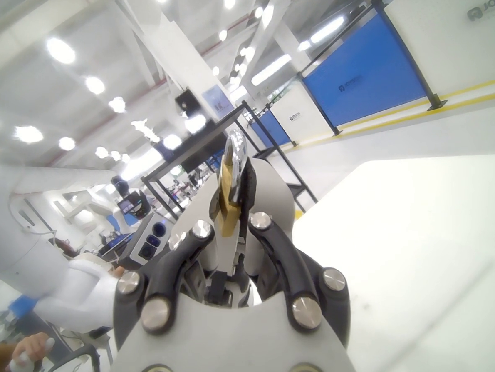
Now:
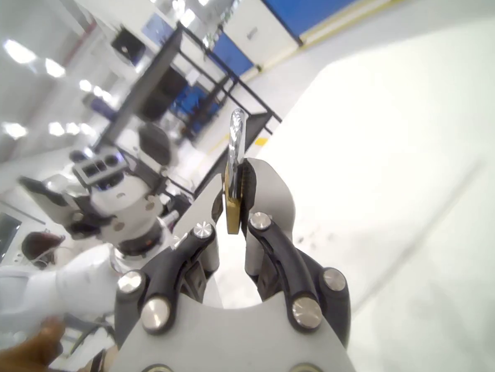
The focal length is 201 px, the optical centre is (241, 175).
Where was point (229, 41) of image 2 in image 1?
[273, 118]
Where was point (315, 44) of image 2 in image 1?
[350, 136]
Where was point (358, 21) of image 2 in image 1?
[392, 123]
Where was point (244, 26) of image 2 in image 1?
[288, 109]
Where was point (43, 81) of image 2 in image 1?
[105, 111]
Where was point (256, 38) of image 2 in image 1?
[297, 120]
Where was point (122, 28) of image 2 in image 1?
[187, 89]
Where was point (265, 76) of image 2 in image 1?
[299, 151]
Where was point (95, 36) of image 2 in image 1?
[162, 89]
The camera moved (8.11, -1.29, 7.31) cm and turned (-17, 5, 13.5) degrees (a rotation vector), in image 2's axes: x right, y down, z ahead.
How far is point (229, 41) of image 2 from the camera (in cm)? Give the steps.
Same point in image 1: (273, 118)
Lens distortion: small
Without the rotation = (273, 118) rotated by (17, -5, -13.5) degrees = (235, 42)
Parallax in x = 235 - 229 = 6 px, too small to triangulate
Depth ~ 327.1 cm
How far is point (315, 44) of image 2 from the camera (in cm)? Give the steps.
Same point in image 1: (350, 136)
Lens distortion: small
Without the rotation = (350, 136) rotated by (17, -5, -13.5) degrees = (320, 46)
Parallax in x = 320 - 315 = 5 px, too small to triangulate
Depth ~ 234.1 cm
